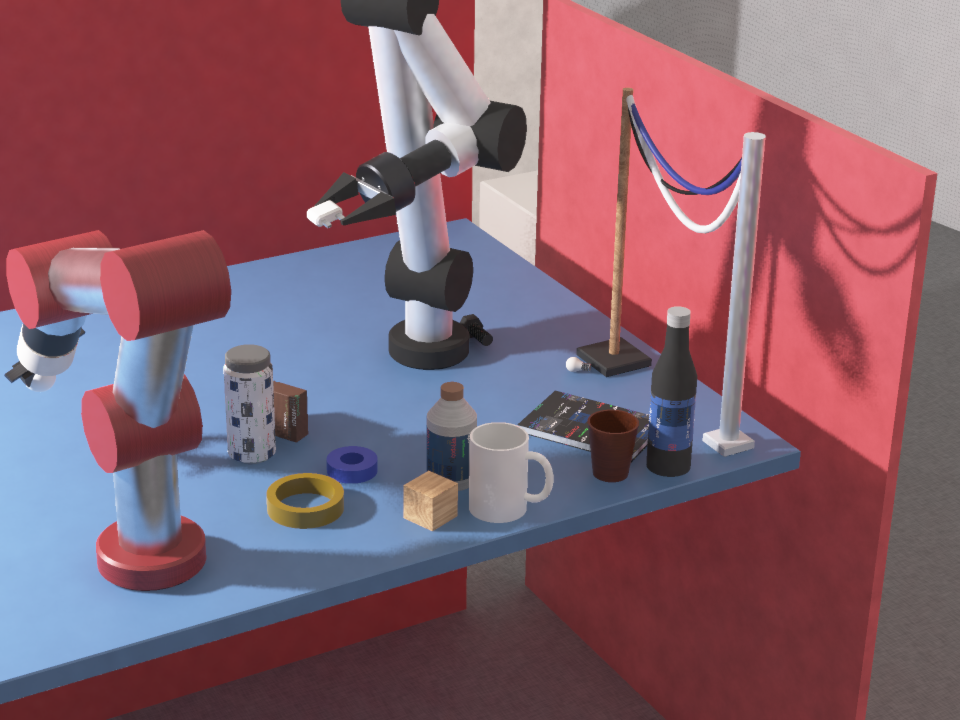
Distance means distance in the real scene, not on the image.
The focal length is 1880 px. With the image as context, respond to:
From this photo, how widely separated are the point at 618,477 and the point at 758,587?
0.635 meters

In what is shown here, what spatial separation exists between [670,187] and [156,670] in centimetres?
140.5

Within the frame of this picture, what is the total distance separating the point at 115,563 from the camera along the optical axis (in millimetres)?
2251

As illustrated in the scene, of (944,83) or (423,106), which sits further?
(944,83)

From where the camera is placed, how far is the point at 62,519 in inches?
94.54

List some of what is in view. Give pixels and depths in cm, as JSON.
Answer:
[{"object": "cup", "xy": [612, 443], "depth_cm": 247.0}]

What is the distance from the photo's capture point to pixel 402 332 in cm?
282.5

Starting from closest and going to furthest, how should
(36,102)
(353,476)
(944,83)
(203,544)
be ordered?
(203,544) → (353,476) → (36,102) → (944,83)

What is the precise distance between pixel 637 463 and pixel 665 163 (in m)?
0.414

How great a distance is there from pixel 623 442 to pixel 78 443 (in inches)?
29.37

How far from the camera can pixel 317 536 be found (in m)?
2.375

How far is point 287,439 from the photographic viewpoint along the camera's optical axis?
2.595 metres

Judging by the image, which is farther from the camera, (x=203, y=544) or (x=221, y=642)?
(x=221, y=642)

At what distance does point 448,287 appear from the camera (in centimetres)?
273.7

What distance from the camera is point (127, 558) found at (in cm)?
225.8

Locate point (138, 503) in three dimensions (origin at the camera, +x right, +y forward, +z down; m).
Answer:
(-0.405, 2.233, 0.170)

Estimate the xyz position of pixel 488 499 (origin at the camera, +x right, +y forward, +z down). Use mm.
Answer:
(11, 2397, 178)

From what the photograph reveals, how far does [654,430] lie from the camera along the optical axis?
2.503m
